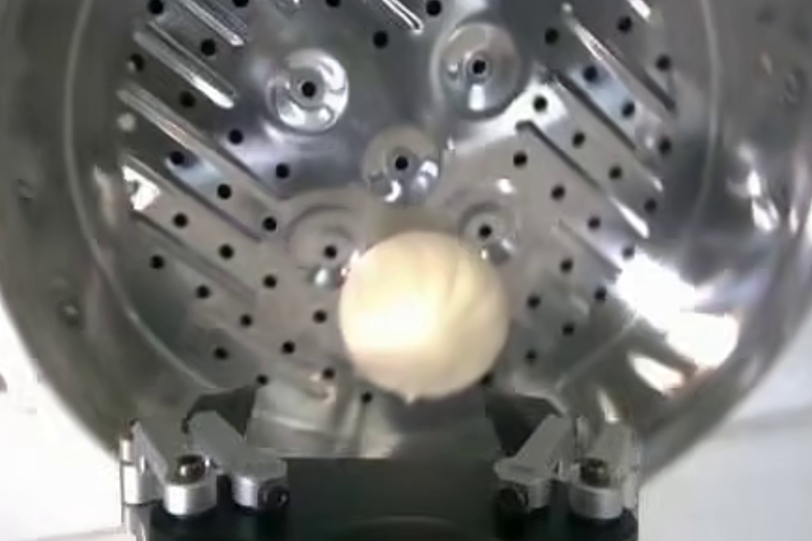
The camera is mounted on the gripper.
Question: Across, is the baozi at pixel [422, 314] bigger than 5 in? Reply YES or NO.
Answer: NO.

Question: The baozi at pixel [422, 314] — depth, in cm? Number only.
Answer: 24.9

